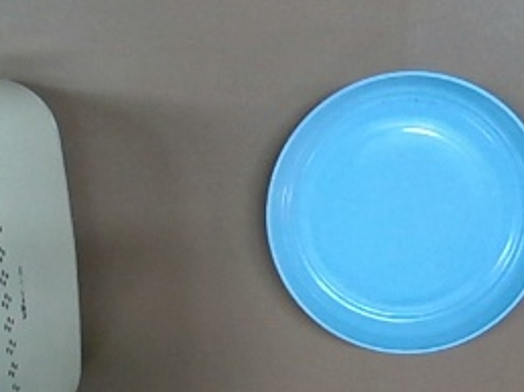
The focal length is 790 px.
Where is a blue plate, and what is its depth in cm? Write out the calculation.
Position in the image: (411, 198)
Edges: (409, 72), (409, 352)
Apparent size = 352 - 72 = 280 px
True size ≈ 20.0 cm
Depth = focal length · true size / apparent size = 790 · 20.0 / 280 = 56.4 cm
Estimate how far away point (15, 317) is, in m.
0.443
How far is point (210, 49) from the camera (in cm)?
55.2
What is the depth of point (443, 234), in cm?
56.6
